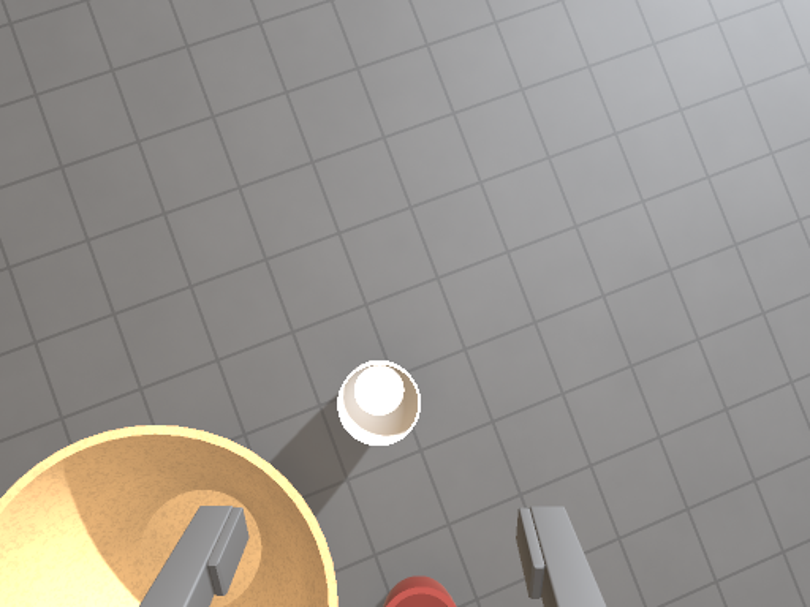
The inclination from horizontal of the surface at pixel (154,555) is 0 deg.
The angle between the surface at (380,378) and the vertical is 90 deg.
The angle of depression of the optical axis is 85 deg.
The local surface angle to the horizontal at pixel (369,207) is 0 deg.
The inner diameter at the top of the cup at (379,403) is 45 millimetres.
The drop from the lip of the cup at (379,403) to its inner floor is 60 millimetres.
